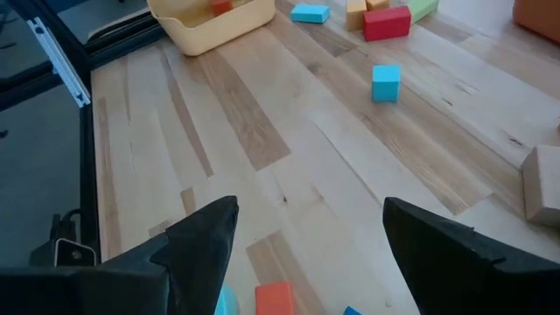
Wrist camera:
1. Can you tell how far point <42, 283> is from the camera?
3.5cm
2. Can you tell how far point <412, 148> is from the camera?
29.6cm
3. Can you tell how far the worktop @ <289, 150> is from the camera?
33.0cm
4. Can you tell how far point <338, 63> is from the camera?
40.5cm
